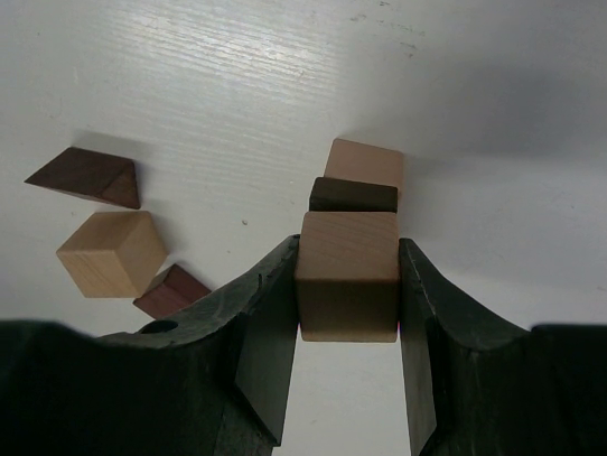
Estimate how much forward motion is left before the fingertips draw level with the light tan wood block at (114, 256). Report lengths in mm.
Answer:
18 mm
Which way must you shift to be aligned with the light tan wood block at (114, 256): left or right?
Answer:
Left
